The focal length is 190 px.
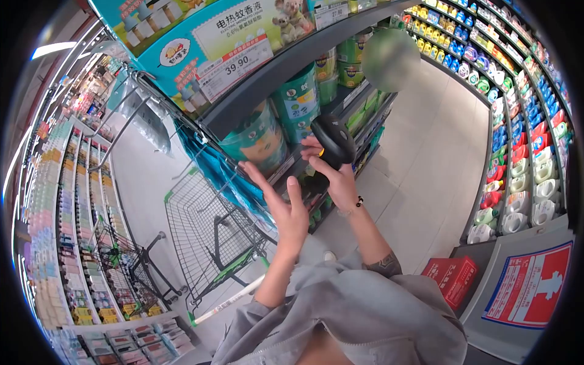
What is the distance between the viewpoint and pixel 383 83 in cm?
76.2

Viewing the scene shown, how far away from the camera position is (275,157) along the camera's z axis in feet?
1.322

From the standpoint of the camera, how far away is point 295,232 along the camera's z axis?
30.9cm

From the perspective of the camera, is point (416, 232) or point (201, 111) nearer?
point (201, 111)

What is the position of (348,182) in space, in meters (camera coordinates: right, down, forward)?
(0.099, -0.001, 0.325)

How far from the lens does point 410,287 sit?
0.918 feet

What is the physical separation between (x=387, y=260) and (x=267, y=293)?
0.889 feet

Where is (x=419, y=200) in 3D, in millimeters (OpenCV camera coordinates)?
(1211, 165, 1490)

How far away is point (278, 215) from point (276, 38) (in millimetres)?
268

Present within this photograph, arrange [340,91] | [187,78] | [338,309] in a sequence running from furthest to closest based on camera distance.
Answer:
[340,91], [338,309], [187,78]

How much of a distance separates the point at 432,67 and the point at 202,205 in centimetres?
308.8

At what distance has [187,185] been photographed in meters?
1.195

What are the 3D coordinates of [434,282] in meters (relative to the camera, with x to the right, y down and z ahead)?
(0.323, 0.226, 0.290)

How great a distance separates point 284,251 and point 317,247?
1216mm

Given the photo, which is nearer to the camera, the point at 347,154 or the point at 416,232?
the point at 347,154

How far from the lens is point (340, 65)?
1.561 feet

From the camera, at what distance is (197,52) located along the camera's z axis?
137 millimetres

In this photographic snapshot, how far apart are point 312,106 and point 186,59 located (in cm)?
30.6

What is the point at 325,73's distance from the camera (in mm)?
417

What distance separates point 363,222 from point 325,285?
197 mm

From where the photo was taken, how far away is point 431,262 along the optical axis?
1244mm

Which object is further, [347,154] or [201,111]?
[347,154]

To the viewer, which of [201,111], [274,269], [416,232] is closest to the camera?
[201,111]
